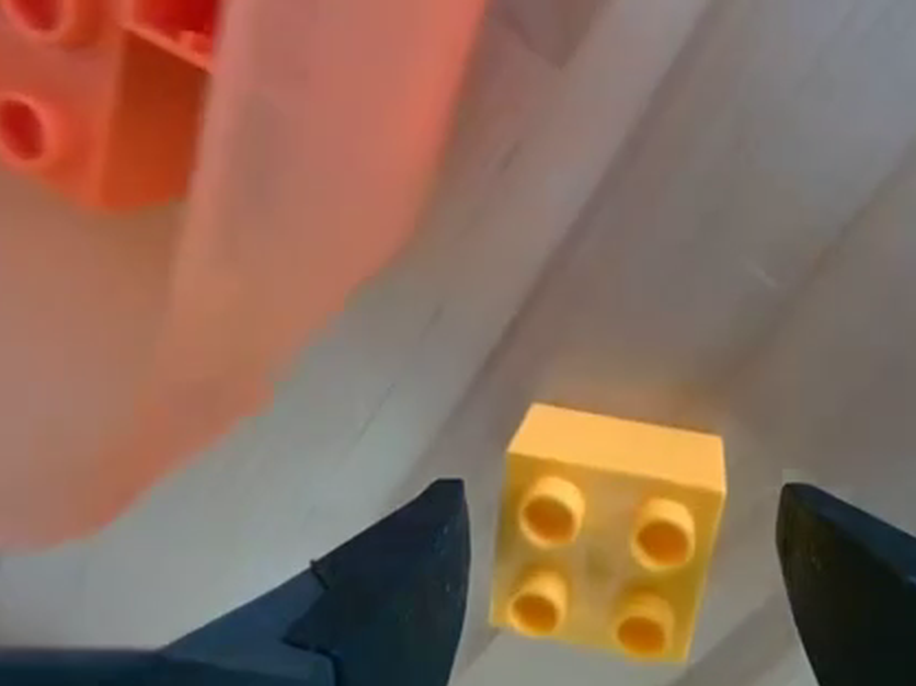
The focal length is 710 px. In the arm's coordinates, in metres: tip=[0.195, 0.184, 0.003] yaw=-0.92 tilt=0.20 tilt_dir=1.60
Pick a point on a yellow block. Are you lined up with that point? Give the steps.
Yellow block: pixel (608, 533)
Going straight down, the gripper lands at: (626, 522)
Error right in the picture ≈ -0.002 m
Error up in the picture ≈ 0.003 m
Picture right, in the arm's axes = (cos(yaw), sin(yaw)) = (cos(-0.92), sin(-0.92)) = (0.606, -0.796)
Picture up, in the arm's axes = (-sin(yaw), cos(yaw)) = (0.796, 0.606)
Move = error right × picture right + error up × picture up = -0.002 × (0.606, -0.796) + 0.003 × (0.796, 0.606) = (0.001, 0.003) m
Target = tip + move = (0.195, 0.184) + (0.001, 0.003) = (0.196, 0.187) m
Length of the move = √(0.001² + 0.003²) = 0.003 m
Lined up (within 0.02 m)? 0.003 < 0.02, so yes
